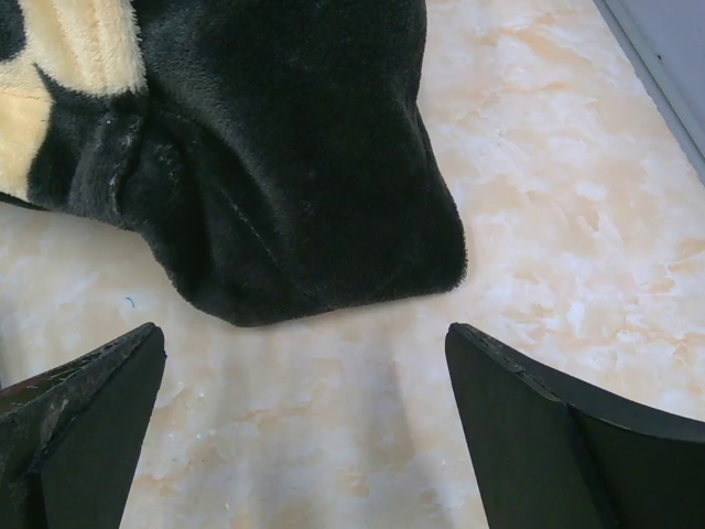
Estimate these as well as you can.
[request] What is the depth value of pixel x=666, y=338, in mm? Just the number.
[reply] 228
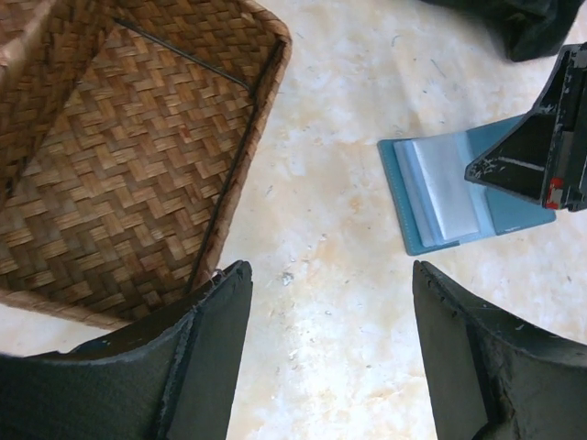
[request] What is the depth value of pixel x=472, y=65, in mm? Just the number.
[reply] 415
